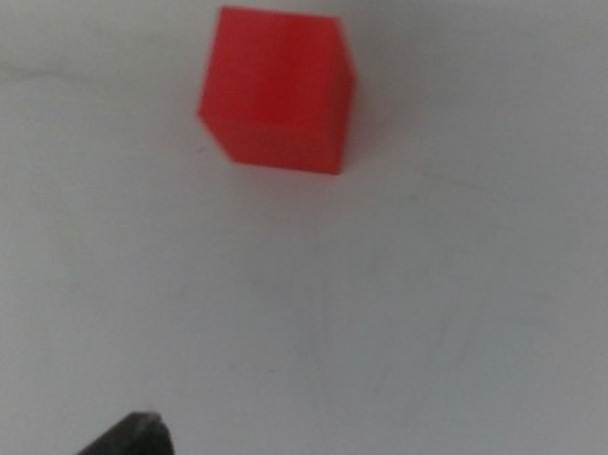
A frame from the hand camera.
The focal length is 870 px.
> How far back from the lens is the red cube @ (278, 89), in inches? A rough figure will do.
14 in
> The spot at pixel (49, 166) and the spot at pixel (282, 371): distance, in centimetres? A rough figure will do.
15 cm
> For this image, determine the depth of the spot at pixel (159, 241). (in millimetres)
389 mm
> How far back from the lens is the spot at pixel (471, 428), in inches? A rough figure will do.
13 in
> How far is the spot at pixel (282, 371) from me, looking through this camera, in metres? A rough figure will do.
0.36 m
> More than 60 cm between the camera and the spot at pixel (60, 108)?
No
